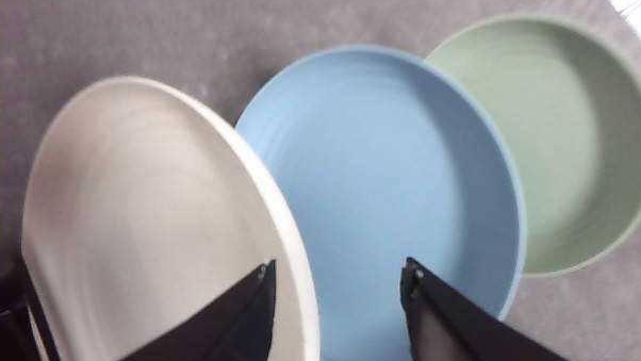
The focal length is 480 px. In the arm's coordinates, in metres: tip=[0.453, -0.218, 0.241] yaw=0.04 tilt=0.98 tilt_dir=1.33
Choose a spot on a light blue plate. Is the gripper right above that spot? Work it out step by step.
Light blue plate: pixel (390, 166)
Spot straight below the gripper: (307, 305)
Error right in the image ≈ 0.074 m
Error up in the image ≈ 0.117 m
Image right, in the arm's axes = (cos(yaw), sin(yaw)) = (cos(0.04), sin(0.04)) = (0.999, 0.040)
Image up, in the arm's axes = (-sin(yaw), cos(yaw)) = (-0.040, 0.999)
Move = error right × image right + error up × image up = 0.074 × (0.999, 0.040) + 0.117 × (-0.040, 0.999) = (0.069, 0.120) m
New position = tip + move = (0.453, -0.218) + (0.069, 0.120) = (0.522, -0.098) m
Distance to move = √(0.069² + 0.120²) = 0.138 m
Lined up (within 0.02 m)? 0.138 ≥ 0.02, so no
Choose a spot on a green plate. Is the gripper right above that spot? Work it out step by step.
Green plate: pixel (574, 115)
Spot straight below the gripper: (307, 305)
Error right in the image ≈ 0.220 m
Error up in the image ≈ 0.184 m
Image right, in the arm's axes = (cos(yaw), sin(yaw)) = (cos(0.04), sin(0.04)) = (0.999, 0.040)
Image up, in the arm's axes = (-sin(yaw), cos(yaw)) = (-0.040, 0.999)
Move = error right × image right + error up × image up = 0.220 × (0.999, 0.040) + 0.184 × (-0.040, 0.999) = (0.212, 0.193) m
New position = tip + move = (0.453, -0.218) + (0.212, 0.193) = (0.665, -0.025) m
Distance to move = √(0.212² + 0.193²) = 0.287 m
Lined up (within 0.02 m)? 0.287 ≥ 0.02, so no
